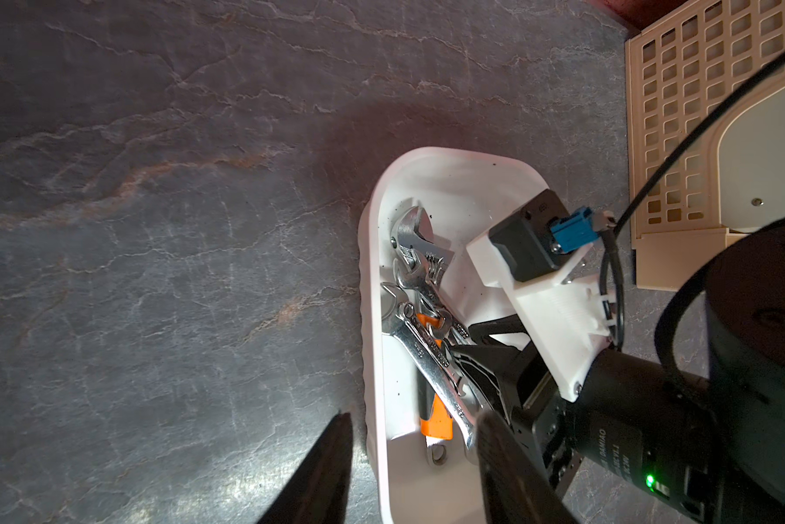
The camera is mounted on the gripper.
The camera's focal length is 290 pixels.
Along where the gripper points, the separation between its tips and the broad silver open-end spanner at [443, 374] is 113 millimetres.
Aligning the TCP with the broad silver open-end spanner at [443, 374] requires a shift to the right.
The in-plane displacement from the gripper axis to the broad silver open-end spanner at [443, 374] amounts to 23 millimetres to the right and 98 millimetres down.
